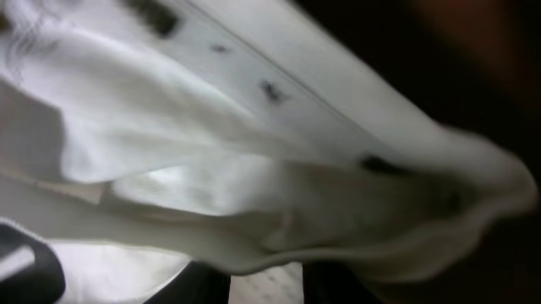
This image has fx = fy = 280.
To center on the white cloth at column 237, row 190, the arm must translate left.
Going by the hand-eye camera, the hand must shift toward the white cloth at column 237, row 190 up.
